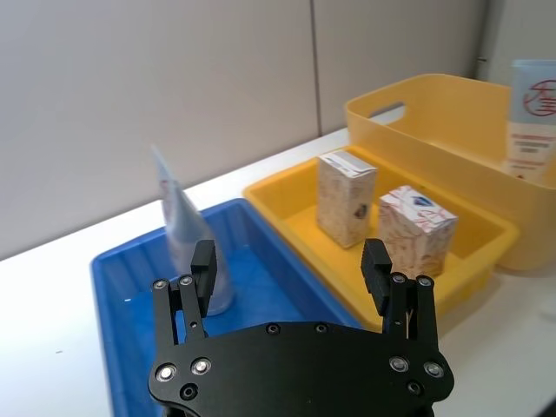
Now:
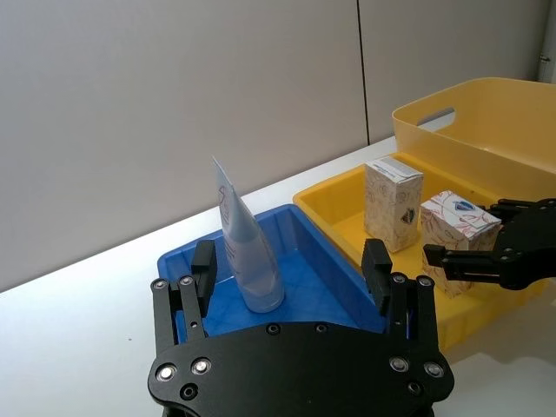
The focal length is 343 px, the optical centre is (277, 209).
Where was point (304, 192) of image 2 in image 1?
[254, 186]
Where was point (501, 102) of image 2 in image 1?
[447, 98]
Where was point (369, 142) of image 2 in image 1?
[321, 134]
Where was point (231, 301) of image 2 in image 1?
hidden
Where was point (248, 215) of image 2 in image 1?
[192, 210]
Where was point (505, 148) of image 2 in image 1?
[449, 144]
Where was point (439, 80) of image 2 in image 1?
[388, 74]
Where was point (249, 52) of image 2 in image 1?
[195, 33]
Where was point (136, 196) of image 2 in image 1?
[67, 189]
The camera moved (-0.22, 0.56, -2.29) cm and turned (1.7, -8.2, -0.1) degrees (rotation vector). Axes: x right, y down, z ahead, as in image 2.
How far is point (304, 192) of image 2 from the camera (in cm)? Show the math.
In image 1: (254, 186)
Lens distortion: small
With the camera's turn undone = (254, 186) rotated by (-1.7, 8.2, 0.1) degrees = (303, 196)
Parallax in y = 196 − 192 = 4 px, too small to triangulate
Depth by eye ≈ 44.5 cm
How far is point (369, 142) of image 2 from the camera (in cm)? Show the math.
In image 1: (321, 134)
Lens distortion: small
With the camera's turn undone = (321, 134) rotated by (-1.7, 8.2, 0.1) degrees = (372, 143)
Parallax in x = 372 − 369 = 3 px, too small to triangulate
Depth by eye ≈ 68.6 cm
